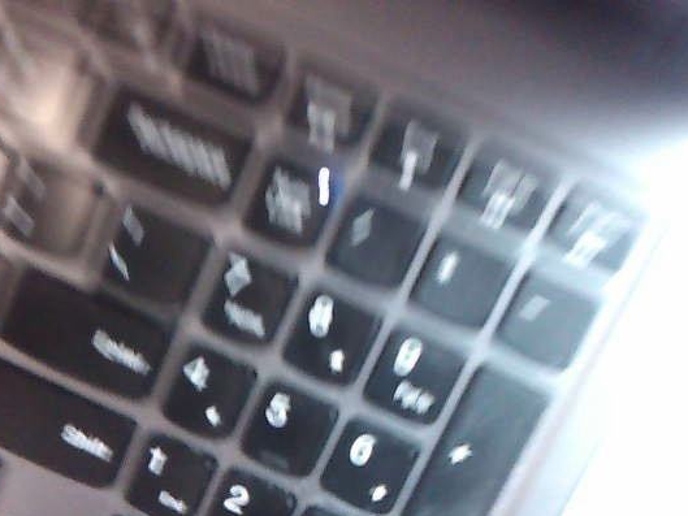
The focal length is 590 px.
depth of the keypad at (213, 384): 101 mm
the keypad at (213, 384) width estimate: 12 mm
